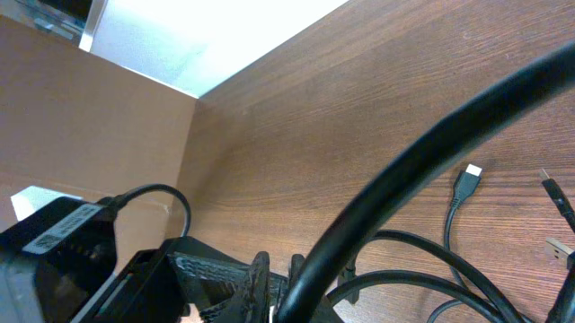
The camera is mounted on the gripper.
Tell me if the surface at (x=512, y=15) is beyond 30 inches from the camera. Answer yes or no. no
Along the viewing direction, how far away is the surface at (x=13, y=99) (inches)? 29.8
I need the actual distance from the surface at (x=256, y=76) to the surface at (x=318, y=61), not the on-screen one. In inches, please. 9.4
Depth check: which is nearer the camera, the surface at (x=218, y=305) or the surface at (x=318, y=61)? surface at (x=218, y=305)
What distance is the surface at (x=450, y=59) from the camera at (inches)? 15.2
what is distance between the surface at (x=13, y=99) and the surface at (x=218, y=305)
In inches, please. 35.9
